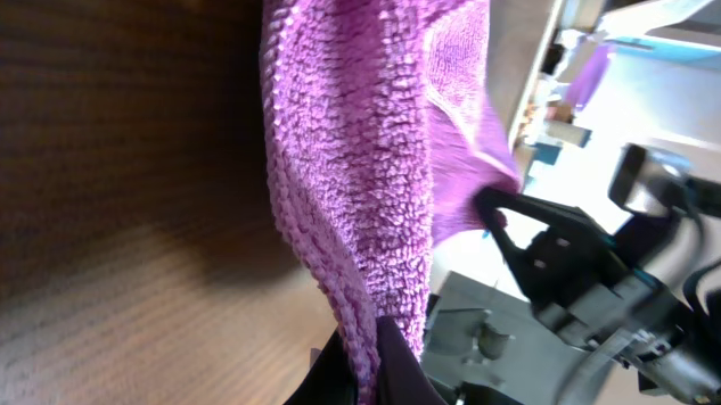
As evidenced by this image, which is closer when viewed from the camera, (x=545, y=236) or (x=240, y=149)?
(x=240, y=149)

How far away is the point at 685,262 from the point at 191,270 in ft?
0.88

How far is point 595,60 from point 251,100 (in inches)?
69.38

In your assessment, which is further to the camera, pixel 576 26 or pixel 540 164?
pixel 540 164

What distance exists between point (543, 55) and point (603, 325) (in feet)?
3.67

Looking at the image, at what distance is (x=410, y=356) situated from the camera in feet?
0.23

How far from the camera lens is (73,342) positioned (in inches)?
3.00

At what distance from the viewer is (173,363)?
0.351 ft

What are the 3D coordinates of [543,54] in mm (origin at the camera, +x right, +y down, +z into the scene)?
(563, -456, 1123)

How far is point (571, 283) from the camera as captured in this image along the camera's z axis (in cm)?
23.4

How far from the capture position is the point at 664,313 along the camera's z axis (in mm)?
225

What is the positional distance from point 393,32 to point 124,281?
0.08m

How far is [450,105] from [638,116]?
329.2cm

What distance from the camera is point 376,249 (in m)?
0.10

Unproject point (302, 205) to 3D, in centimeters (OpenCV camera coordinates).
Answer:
(-1.3, 0.1, 8.5)

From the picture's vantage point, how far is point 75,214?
67 mm

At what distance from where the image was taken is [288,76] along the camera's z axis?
8.0 centimetres

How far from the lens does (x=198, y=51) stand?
0.08 m

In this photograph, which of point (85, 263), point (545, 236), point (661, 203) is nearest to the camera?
point (85, 263)

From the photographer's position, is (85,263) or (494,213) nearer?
(85,263)

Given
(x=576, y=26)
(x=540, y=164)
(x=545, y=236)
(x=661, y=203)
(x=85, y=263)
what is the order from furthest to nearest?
1. (x=540, y=164)
2. (x=576, y=26)
3. (x=545, y=236)
4. (x=661, y=203)
5. (x=85, y=263)

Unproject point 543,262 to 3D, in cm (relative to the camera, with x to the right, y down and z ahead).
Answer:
(12.3, 4.0, 24.6)

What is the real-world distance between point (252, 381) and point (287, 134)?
0.404ft
